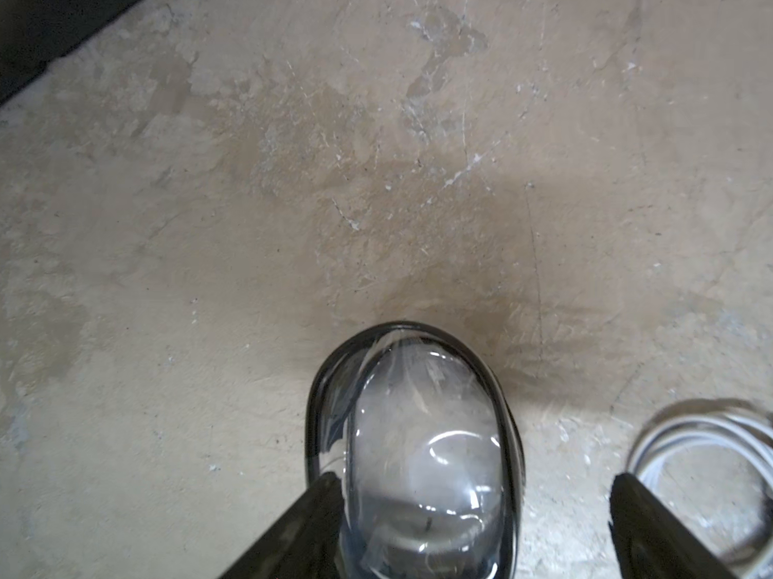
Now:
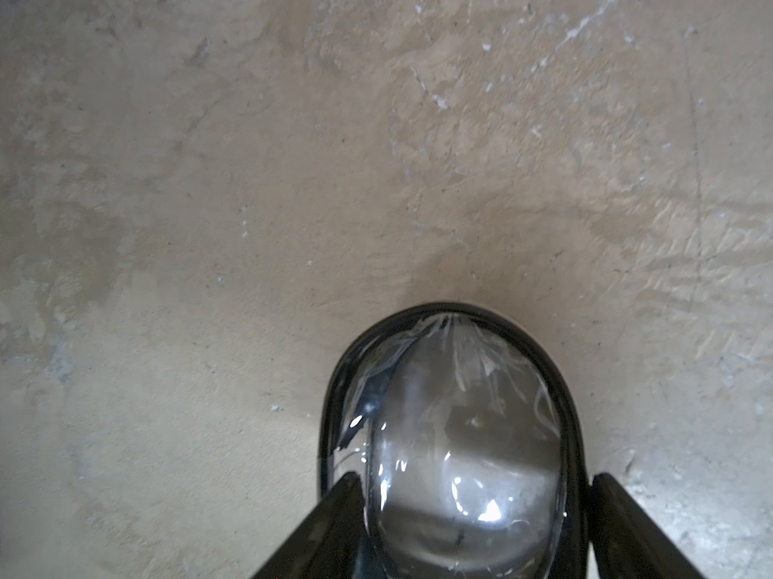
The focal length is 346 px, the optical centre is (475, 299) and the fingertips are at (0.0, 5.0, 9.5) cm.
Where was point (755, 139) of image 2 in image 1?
[575, 262]
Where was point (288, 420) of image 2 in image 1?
[224, 478]
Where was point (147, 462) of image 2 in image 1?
[93, 520]
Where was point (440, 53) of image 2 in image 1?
[354, 190]
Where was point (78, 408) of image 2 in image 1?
[30, 473]
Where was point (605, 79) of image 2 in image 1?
[472, 215]
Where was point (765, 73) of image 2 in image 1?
[580, 216]
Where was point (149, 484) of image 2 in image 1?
[93, 541]
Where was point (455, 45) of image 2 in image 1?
[365, 185]
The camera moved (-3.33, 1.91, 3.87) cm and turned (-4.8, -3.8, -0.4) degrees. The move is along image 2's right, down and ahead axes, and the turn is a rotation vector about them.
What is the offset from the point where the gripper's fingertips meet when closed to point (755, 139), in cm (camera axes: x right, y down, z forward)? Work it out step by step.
Same point in image 1: (575, 262)
Lens distortion: small
Corrected for the turn = (575, 262) rotated by (4.8, 3.8, 0.4) degrees = (602, 232)
Shift in x = 602 - 755 = -153 px
Pixels from centre = 602 - 475 = 127 px
Depth = (focal length · move right - pixels from centre · move ahead) / shift = (346 · (-3.33) - 127 · 3.87) / (-153) = (-1152.18 - 491.49) / (-153) = -1643.67 / (-153) = 10.7 cm
Right of the camera ≈ 8.7 cm
Down from the camera ≈ -4.6 cm
From the fingertips = (right, down, depth) - fingertips = (8.7, -4.6, 10.7) - (0.0, 5.0, 9.5) = (8.7, -9.6, 1.2) cm
Between the fingers? no
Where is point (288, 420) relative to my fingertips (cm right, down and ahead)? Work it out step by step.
Same point in image 1: (224, 478)
Lens distortion: small
Corrected for the turn = (224, 478) rotated by (4.8, 3.8, 0.4) degrees = (265, 434)
Shift in x = 265 - 288 = -23 px
Pixels from centre = 265 - 475 = -210 px
Depth = (focal length · move right - pixels from centre · move ahead) / shift = (346 · (-3.33) - (-210) · 3.87) / (-23) = (-1152.18 - (-812.7)) / (-23) = -339.48 / (-23) = 14.8 cm
Right of the camera ≈ -8.1 cm
Down from the camera ≈ 4.8 cm
From the fingertips = (right, down, depth) - fingertips = (-8.1, 4.8, 14.8) - (0.0, 5.0, 9.5) = (-8.1, -0.2, 5.3) cm
Between the fingers? no
